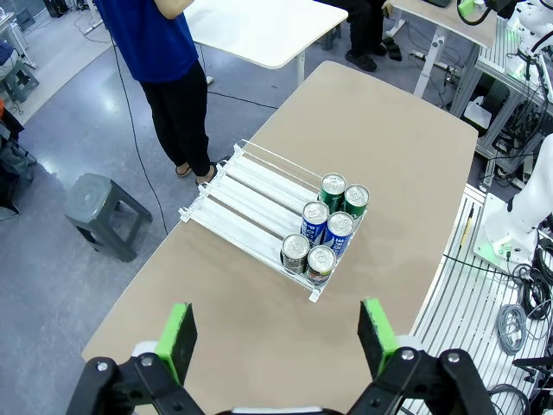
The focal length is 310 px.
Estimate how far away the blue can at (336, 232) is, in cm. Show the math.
True span ≈ 4.8 cm
Edges: (326, 230), (350, 237)
Span in the image = √((350 − 326)² + (237 − 230)²) = 25 px
Distance = focal length × true span ÷ span in the image = 310 × 4.8 ÷ 25 = 59.5 cm
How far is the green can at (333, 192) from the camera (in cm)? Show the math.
True span ≈ 4.8 cm
Edges: (320, 190), (343, 195)
Span in the image = √((343 − 320)² + (195 − 190)²) = 24 px
Distance = focal length × true span ÷ span in the image = 310 × 4.8 ÷ 24 = 62.0 cm
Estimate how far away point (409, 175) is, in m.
0.789
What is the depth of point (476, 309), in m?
0.740
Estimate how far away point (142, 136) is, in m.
2.077
